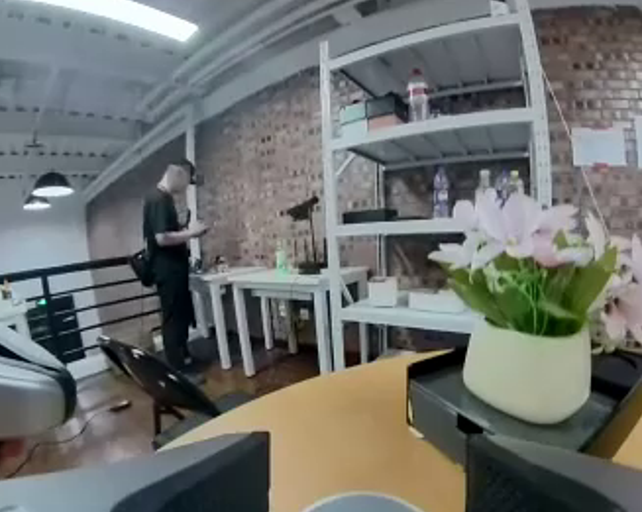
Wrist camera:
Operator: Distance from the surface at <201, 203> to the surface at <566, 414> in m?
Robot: 3.51 m.
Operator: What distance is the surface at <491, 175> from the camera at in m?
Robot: 1.51 m.
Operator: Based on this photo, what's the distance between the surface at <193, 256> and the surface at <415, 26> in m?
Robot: 2.85 m.
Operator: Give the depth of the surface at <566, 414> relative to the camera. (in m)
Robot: 0.18 m.
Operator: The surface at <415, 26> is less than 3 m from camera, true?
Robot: Yes.
